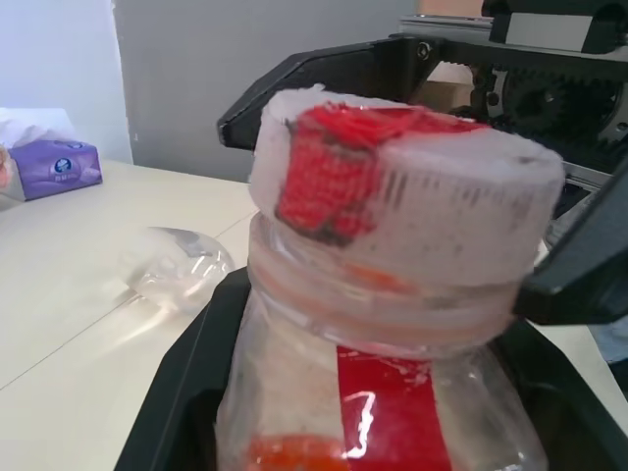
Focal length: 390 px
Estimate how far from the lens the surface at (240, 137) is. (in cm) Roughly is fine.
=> 8 cm
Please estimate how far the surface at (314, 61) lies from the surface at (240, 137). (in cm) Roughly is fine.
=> 3 cm
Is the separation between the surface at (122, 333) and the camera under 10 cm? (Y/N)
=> N
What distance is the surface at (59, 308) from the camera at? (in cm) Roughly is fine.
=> 32 cm
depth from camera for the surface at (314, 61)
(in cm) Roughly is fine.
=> 10 cm
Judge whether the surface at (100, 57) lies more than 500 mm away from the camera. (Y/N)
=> Y
